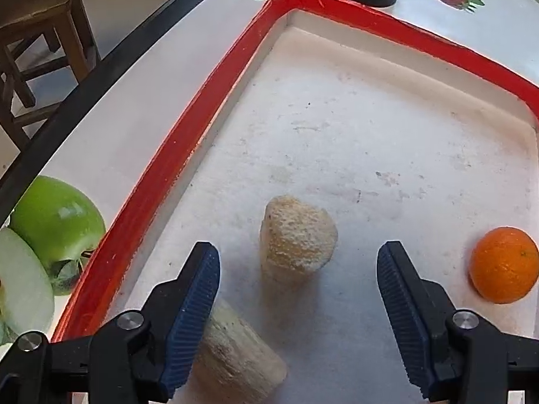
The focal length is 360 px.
Input: Tell me how wide the larger beige round wooden chunk near (297, 233) is. I need it in cm. Roughly is fine.
Output: Approx. 3 cm
Input: Which has the larger distance to the camera, the red-rimmed white tray near (333, 103) or the larger beige round wooden chunk near (297, 233)?
Output: The red-rimmed white tray
